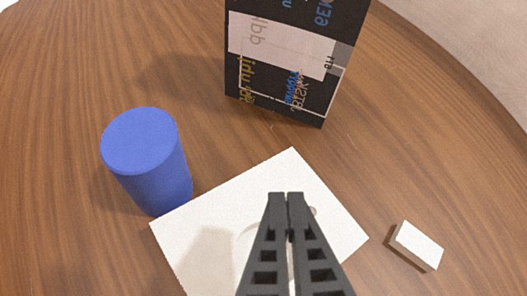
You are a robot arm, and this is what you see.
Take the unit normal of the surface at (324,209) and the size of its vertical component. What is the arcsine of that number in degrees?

90

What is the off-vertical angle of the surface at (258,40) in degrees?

0

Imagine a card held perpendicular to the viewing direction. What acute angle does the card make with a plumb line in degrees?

55

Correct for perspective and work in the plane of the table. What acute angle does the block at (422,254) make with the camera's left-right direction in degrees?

40

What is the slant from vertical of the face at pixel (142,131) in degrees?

90

